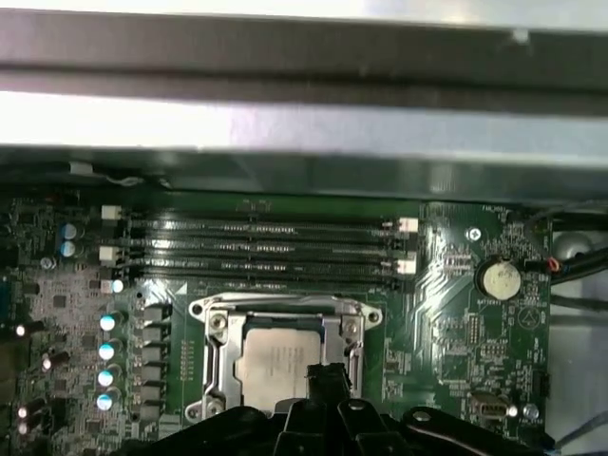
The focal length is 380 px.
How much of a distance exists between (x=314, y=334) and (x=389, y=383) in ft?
0.17

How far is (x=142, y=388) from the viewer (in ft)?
0.64

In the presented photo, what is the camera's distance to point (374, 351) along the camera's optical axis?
0.661 ft

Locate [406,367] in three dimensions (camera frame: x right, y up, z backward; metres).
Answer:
(0.056, -0.073, -0.202)

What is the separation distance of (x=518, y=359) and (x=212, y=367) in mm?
164

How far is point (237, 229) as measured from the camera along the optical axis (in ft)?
0.66

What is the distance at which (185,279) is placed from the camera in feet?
0.66

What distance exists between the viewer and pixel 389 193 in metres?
0.18

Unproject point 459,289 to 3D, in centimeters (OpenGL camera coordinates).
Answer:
(8.5, -3.1, -20.2)

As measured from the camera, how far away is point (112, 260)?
0.19 meters

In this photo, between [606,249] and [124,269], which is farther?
[606,249]

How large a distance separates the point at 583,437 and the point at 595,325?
0.07 m

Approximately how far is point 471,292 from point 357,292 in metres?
0.06

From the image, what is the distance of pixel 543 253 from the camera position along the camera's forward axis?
0.661 ft

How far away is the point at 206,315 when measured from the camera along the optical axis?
196 mm
